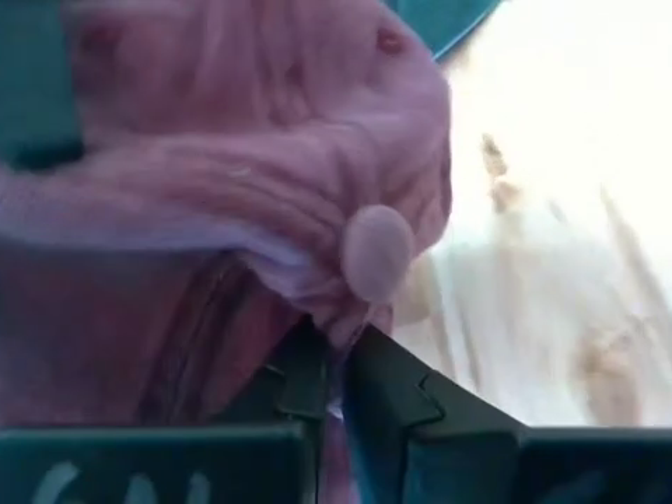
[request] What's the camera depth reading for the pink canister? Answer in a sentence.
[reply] I can't see the pink canister here.
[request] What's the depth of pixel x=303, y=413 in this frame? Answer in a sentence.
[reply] The camera depth at pixel x=303, y=413 is 0.060 metres.
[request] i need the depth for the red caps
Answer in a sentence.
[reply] I don't see the red caps anywhere in the frame.
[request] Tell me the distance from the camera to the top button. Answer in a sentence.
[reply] In camera coordinates, the top button has a depth of 0.087 metres.
